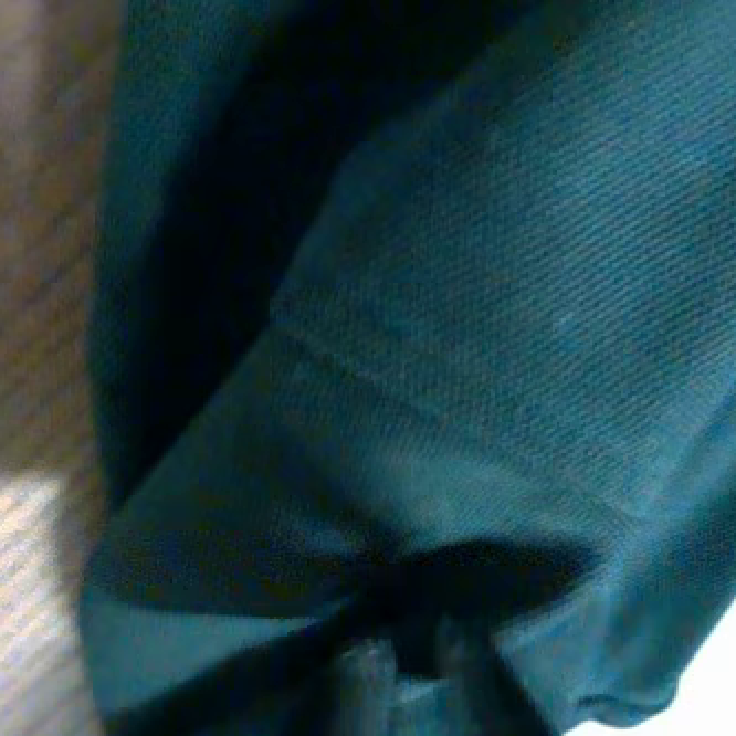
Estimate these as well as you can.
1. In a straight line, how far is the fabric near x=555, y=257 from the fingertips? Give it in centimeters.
5 cm.
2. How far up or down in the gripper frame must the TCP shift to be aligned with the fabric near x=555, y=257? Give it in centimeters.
5 cm up.
